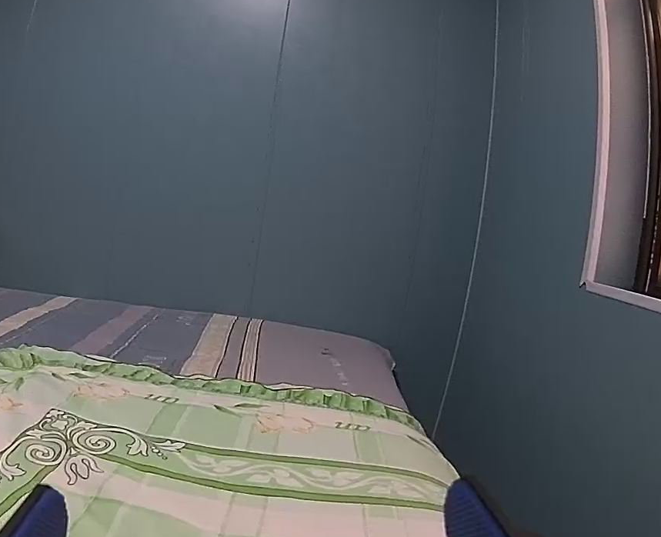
Q1. Estimate the distance between the camera and pixel x=198, y=220. Give it in m. Digits only.
A1. 1.78

Q2. Determine whether pixel x=81, y=116 is positioned at a distance of less than 1 m from the camera.
A2. nope

Q3. How far away does pixel x=445, y=274 sit from the point where this was shot (m)? Digits only.
A3. 1.83

Q4. Give the depth of pixel x=395, y=7 relative to the camera. Give it in m. Digits only.
A4. 1.74

Q5. Could you tell me how far apart pixel x=81, y=116 and pixel x=198, y=220 really are (m)? Digits only.
A5. 0.70

Q6. Please tell me the depth of pixel x=71, y=153 as seen from the camera. Give it in m. Digits only.
A6. 1.73

Q7. For this image, determine the depth of pixel x=397, y=325. Give it in m. Digits only.
A7. 1.84

Q8. Where along the depth axis is pixel x=505, y=82, counting from the camera (m)? Digits only.
A8. 1.67

